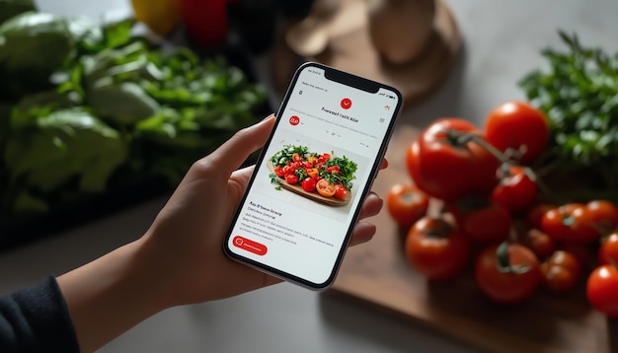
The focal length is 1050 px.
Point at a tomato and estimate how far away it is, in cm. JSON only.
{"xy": [451, 161], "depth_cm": 81.2}
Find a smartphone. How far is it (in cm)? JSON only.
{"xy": [314, 175], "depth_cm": 71.3}
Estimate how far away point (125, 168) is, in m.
0.839
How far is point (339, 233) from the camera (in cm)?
70.7
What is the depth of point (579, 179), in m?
0.857
